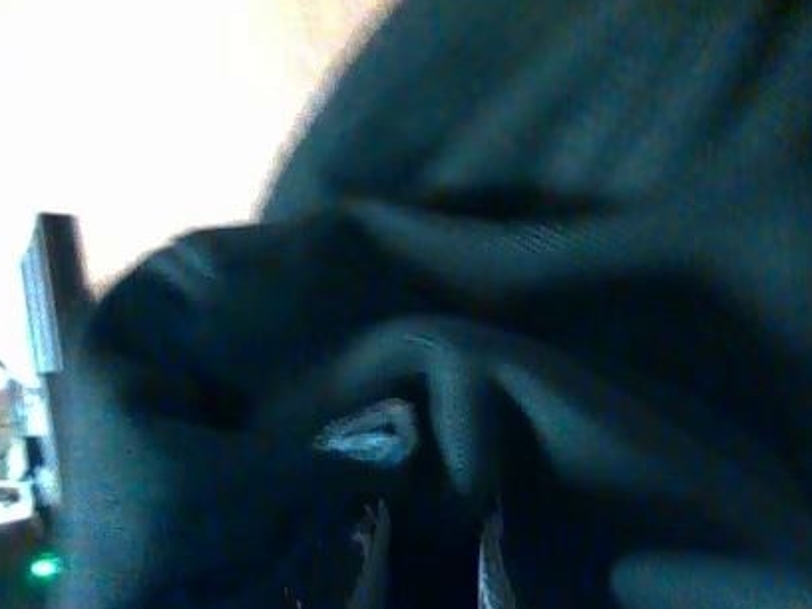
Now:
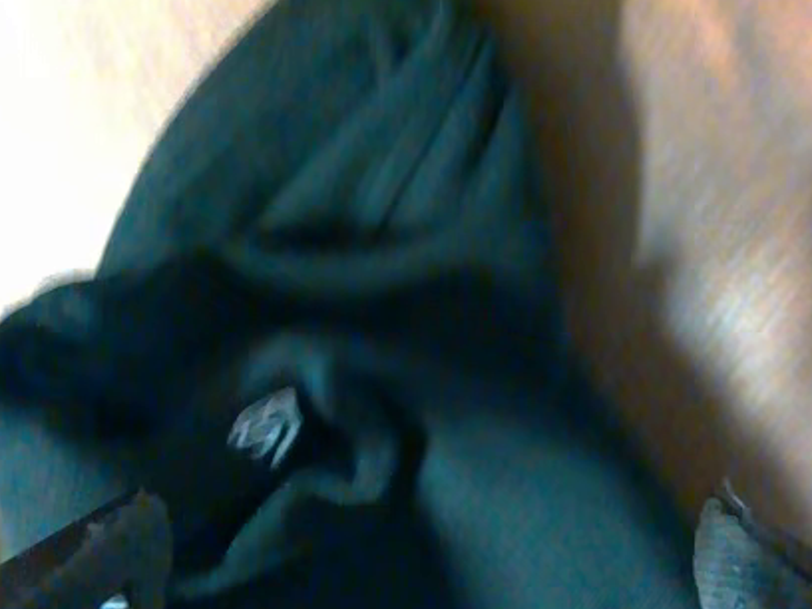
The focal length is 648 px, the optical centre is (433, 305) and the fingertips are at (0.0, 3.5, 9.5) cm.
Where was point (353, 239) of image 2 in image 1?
[537, 209]
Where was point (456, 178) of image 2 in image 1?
[702, 127]
